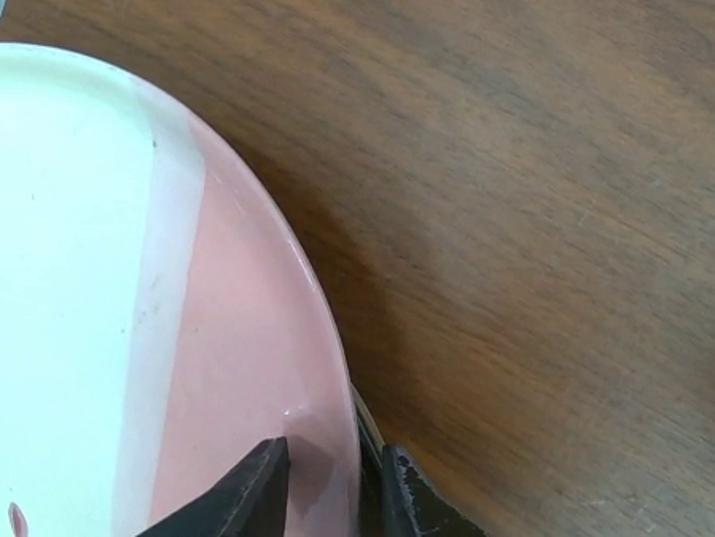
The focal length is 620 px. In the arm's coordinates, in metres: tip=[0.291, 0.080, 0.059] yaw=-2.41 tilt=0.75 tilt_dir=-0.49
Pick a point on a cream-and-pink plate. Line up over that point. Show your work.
Cream-and-pink plate: at (89, 316)
Going straight down, the gripper lands at: (344, 449)
Gap right in the picture ≈ -0.084 m
Gap up in the picture ≈ 0.030 m
Picture right, in the arm's axes = (cos(yaw), sin(yaw)) = (cos(-2.41), sin(-2.41)) = (-0.744, -0.668)
Picture up, in the arm's axes = (-sin(yaw), cos(yaw)) = (0.668, -0.744)
Move = gap right · picture right + gap up · picture up = -0.084 · (-0.744, -0.668) + 0.030 · (0.668, -0.744) = (0.083, 0.034) m
Goal = tip + move = (0.291, 0.080) + (0.083, 0.034) = (0.374, 0.114) m
Length of the move = √(0.083² + 0.034²) = 0.090 m
Lined up to begin with (within 0.02 m)? 0.090 ≥ 0.02, so no
